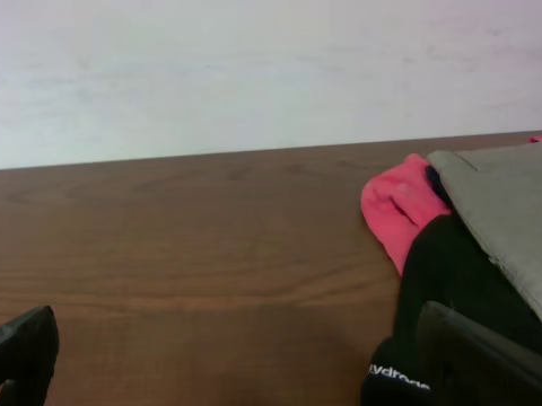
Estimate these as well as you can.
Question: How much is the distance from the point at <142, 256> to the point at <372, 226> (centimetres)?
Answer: 25.6 centimetres

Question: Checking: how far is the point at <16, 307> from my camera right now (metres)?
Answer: 0.327 metres

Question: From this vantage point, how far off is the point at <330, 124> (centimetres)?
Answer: 62.5 centimetres

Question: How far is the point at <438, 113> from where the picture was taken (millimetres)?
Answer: 640 millimetres

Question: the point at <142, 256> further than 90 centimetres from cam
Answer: no

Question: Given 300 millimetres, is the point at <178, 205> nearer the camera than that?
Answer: no

